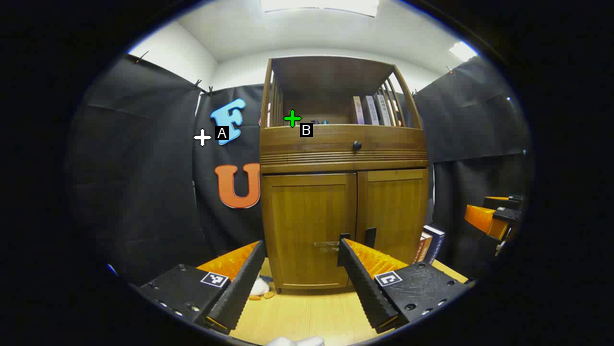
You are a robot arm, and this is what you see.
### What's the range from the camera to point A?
83.3 cm

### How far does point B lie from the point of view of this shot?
75.6 cm

